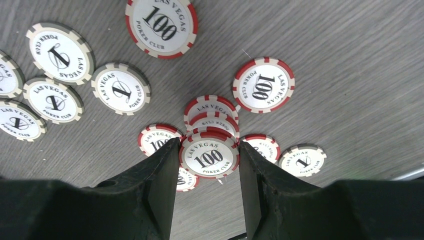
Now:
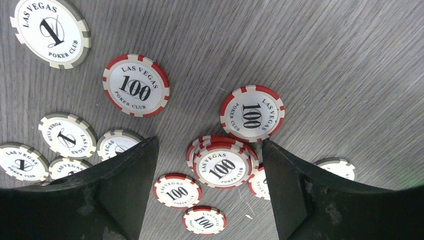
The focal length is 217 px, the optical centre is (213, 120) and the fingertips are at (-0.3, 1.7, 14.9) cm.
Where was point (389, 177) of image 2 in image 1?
[346, 171]
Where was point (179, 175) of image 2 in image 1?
[171, 128]
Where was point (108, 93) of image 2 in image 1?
[128, 20]
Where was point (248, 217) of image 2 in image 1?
[219, 182]
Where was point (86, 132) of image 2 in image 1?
[86, 56]
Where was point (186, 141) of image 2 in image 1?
[190, 96]
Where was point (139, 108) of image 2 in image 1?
[157, 47]
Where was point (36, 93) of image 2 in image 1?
out of view
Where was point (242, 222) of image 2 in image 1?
[212, 185]
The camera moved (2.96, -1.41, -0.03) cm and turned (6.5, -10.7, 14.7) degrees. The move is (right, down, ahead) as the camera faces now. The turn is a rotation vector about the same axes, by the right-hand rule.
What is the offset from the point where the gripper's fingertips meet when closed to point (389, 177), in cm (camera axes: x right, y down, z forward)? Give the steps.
Same point in image 1: (346, 171)
Lens distortion: small
Without the rotation = (346, 171) rotated by (-6.5, 10.7, -14.7) degrees = (429, 159)
Parallax in x = 429 − 389 = 40 px
Pixels from centre = 429 − 213 = 216 px
Depth = (focal length × move right − pixels from centre × move ahead) ÷ parallax = (217 × 2.96 − 216 × (-0.03)) ÷ 40 = (642.32 − (-6.48)) ÷ 40 = 648.8 ÷ 40 = 16.2 cm
Right of the camera ≈ 13.3 cm
Down from the camera ≈ 4.3 cm
Offset = (right, down, depth) − fingertips = (13.3, 4.3, 16.2) − (-0.3, 1.7, 14.9) = (13.6, 2.6, 1.3) cm
Would closing now pinch that exact spot? no
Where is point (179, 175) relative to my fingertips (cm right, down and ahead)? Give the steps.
Same point in image 1: (171, 128)
Lens distortion: small
Without the rotation = (171, 128) rotated by (-6.5, 10.7, -14.7) degrees = (218, 158)
Parallax in x = 218 − 179 = 39 px
Pixels from centre = 218 − 213 = 5 px
Depth = (focal length × move right − pixels from centre × move ahead) ÷ parallax = (217 × 2.96 − 5 × (-0.03)) ÷ 39 = (642.32 − (-0.15)) ÷ 39 = 642.47 ÷ 39 = 16.5 cm
Right of the camera = (x − centre x) × depth ÷ focal length = (179 − 213) × 16.5 ÷ 217 = -2.6 cm
Down from the camera = (y − centre y) × depth ÷ focal length = (175 − 120) × 16.5 ÷ 217 = 4.2 cm
Offset = (right, down, depth) − fingertips = (-2.6, 4.2, 16.5) − (-0.3, 1.7, 14.9) = (-2.3, 2.5, 1.6) cm
Would closing now pinch that exact spot? no
